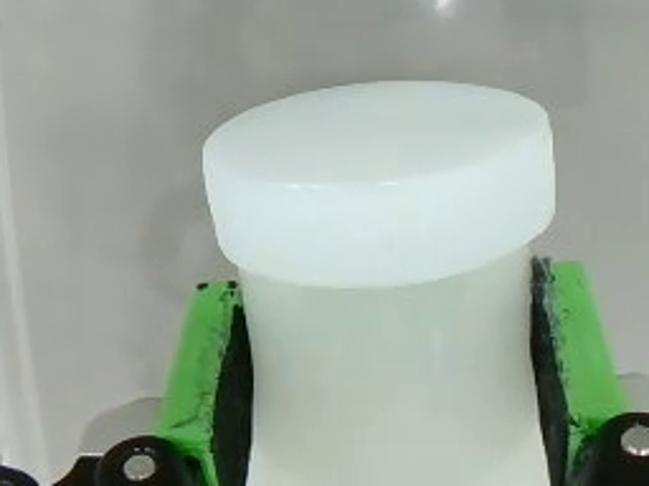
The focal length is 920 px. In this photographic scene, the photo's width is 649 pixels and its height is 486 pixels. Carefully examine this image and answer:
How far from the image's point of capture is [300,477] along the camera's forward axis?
14.0 cm

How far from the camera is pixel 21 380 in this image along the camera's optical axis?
0.677 feet

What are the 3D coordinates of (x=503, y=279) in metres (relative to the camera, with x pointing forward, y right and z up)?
(0.131, 0.026, -0.006)

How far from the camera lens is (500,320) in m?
0.134

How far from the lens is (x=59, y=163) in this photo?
0.570ft

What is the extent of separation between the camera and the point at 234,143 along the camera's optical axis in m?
0.129

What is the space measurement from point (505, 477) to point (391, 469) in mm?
19

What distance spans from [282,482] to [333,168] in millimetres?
53

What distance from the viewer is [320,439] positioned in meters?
0.137

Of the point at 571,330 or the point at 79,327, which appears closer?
the point at 571,330

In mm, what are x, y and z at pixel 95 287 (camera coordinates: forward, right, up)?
(191, -48, -10)

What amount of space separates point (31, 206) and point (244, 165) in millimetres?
74

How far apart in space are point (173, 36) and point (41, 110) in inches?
1.20

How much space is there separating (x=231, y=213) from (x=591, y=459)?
5.8 cm

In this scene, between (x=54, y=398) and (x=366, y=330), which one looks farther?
(x=54, y=398)

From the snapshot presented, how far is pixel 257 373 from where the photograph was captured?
0.456 feet

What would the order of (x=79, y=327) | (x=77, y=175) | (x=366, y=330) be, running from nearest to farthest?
(x=366, y=330) < (x=77, y=175) < (x=79, y=327)

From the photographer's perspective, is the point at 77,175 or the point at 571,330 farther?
the point at 77,175

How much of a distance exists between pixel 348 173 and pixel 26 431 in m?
0.135

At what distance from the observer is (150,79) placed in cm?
16.3

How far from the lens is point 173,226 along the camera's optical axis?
0.181 m

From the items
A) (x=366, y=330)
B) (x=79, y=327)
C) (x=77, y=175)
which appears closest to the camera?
(x=366, y=330)

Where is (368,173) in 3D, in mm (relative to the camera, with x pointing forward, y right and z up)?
(119, 6, 9)
